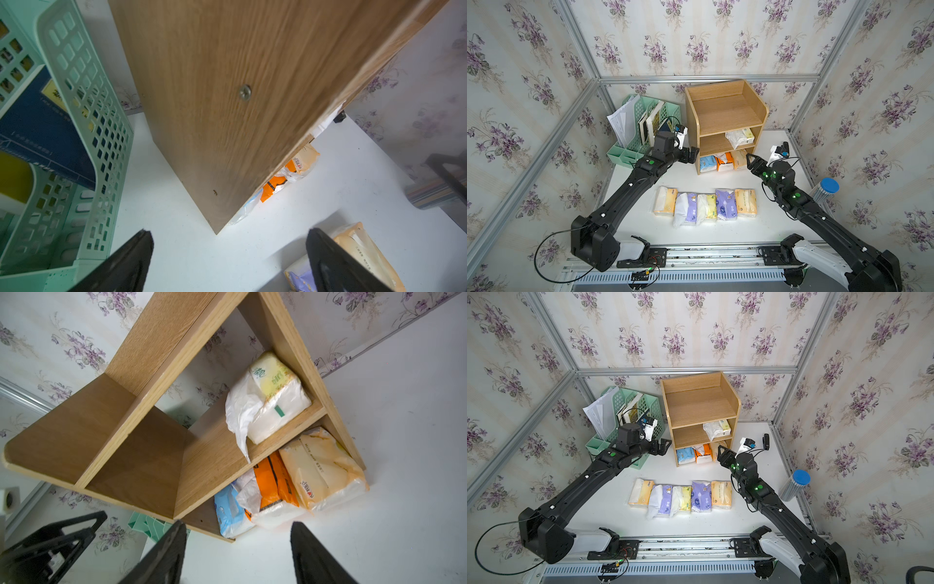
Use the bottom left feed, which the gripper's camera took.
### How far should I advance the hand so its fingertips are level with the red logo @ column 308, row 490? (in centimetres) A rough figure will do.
It's 14 cm.

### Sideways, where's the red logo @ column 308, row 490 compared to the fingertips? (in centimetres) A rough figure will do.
Maybe 12 cm to the right.

